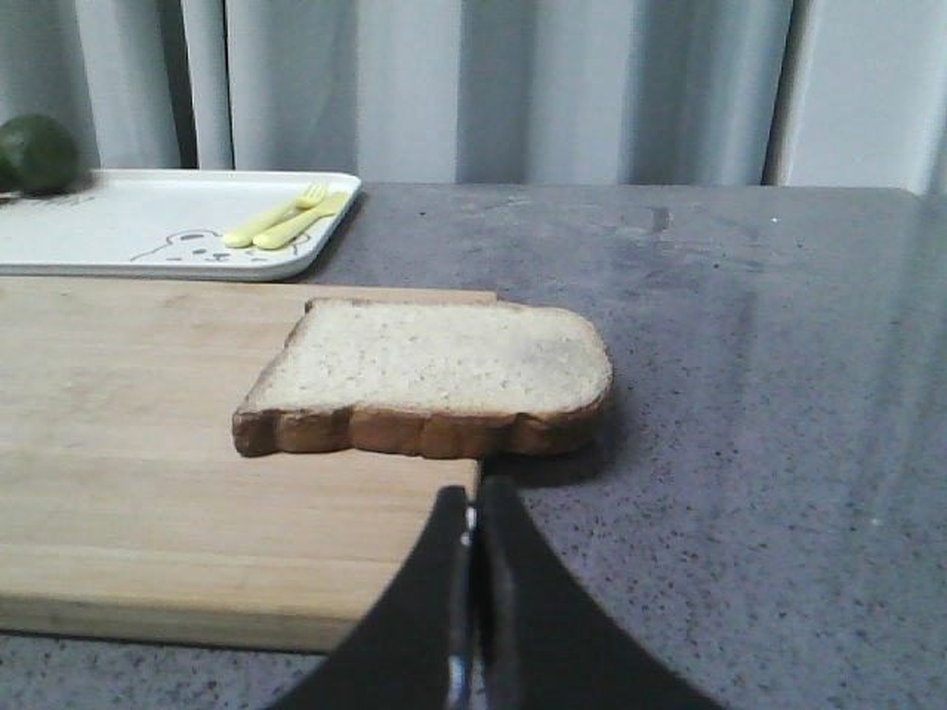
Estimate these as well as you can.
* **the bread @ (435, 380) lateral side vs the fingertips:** left
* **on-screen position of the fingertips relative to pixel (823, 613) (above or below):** above
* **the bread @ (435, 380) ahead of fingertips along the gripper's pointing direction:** 154 millimeters
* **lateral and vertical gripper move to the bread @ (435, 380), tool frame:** 17 millimeters left, then 41 millimeters down
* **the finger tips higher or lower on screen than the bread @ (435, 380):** lower
